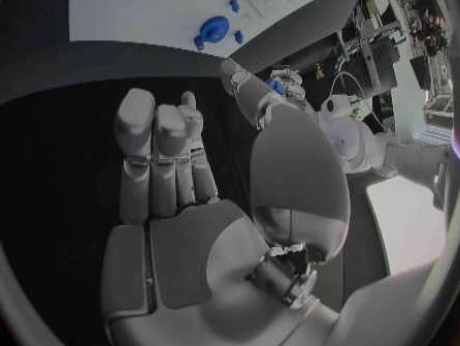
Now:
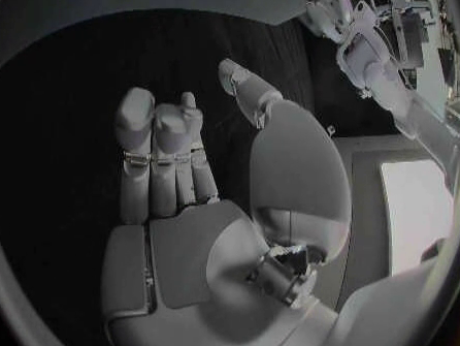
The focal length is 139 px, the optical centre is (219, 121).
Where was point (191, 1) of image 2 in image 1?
[150, 71]
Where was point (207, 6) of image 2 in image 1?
[169, 73]
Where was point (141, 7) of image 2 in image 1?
[101, 79]
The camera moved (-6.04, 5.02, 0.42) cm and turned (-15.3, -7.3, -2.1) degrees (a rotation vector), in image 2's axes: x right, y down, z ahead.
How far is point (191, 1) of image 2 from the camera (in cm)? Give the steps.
In image 1: (150, 71)
Lens distortion: too large to triangulate
Estimated depth: about 29.9 cm
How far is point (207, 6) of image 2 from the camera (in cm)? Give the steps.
In image 1: (169, 73)
Lens distortion: too large to triangulate
Estimated depth: about 35.4 cm
